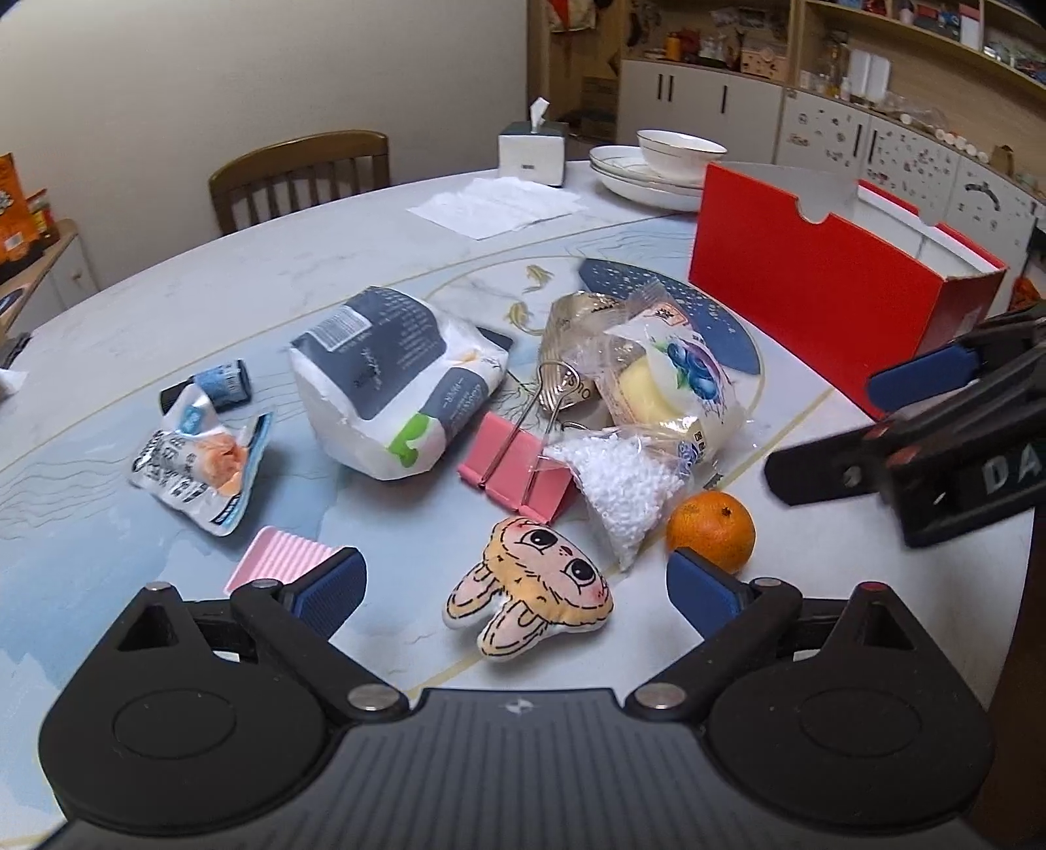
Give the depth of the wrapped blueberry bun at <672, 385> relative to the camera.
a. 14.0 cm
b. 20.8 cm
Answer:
b.
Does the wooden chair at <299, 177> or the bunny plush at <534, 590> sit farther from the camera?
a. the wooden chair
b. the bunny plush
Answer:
a.
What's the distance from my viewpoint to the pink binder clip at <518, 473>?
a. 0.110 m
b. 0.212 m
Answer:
b.
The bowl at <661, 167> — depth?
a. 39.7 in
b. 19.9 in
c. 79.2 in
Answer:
b.
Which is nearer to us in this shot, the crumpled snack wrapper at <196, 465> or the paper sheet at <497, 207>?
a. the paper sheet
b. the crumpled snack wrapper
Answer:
b.
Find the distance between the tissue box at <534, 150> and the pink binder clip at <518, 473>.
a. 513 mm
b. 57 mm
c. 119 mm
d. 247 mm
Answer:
a.
